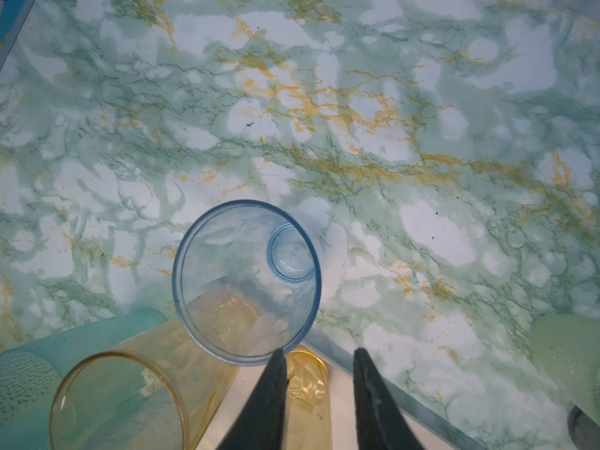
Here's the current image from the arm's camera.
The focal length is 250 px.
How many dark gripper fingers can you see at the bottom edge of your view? There are two dark gripper fingers.
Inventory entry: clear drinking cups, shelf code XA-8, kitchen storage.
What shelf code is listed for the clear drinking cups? XA-8
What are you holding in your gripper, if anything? Nothing that can be clearly seen.
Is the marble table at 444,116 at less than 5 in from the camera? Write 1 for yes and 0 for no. 0
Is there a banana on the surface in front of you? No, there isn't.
